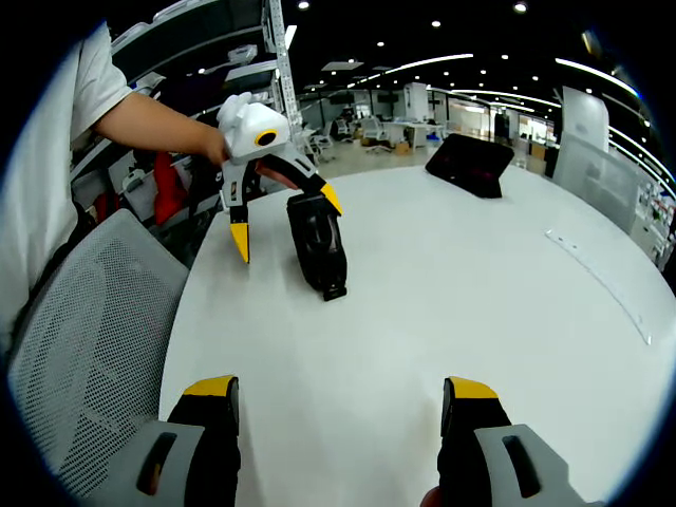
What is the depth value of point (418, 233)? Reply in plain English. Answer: Looking through the camera, point (418, 233) is about 290 mm away.
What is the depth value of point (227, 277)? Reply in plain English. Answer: Looking through the camera, point (227, 277) is about 267 mm away.
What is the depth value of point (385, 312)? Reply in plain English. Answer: Looking through the camera, point (385, 312) is about 196 mm away.
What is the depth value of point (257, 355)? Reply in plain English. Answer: Looking through the camera, point (257, 355) is about 173 mm away.
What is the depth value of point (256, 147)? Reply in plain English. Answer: Looking through the camera, point (256, 147) is about 212 mm away.
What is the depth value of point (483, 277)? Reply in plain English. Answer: Looking through the camera, point (483, 277) is about 211 mm away.
